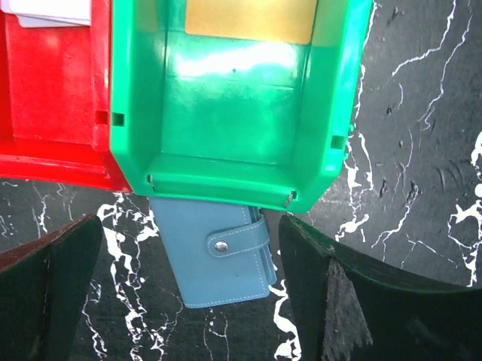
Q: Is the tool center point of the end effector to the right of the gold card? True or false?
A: false
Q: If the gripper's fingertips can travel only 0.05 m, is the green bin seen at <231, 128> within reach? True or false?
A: false
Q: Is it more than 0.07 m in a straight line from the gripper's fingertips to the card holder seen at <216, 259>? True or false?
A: true
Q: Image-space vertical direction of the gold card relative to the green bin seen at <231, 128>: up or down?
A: up
